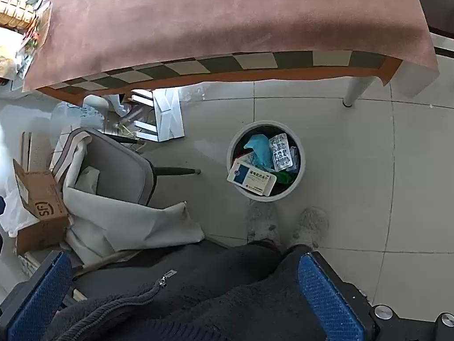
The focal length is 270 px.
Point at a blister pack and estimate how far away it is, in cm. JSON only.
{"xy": [281, 151], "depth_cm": 79.0}
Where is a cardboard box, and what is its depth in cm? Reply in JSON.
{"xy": [41, 202], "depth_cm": 70.1}
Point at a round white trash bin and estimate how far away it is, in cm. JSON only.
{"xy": [275, 196], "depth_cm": 80.2}
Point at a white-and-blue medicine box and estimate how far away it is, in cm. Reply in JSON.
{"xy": [251, 178], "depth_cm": 82.0}
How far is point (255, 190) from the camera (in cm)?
82.1
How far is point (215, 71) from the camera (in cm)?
55.8
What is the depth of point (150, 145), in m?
1.339
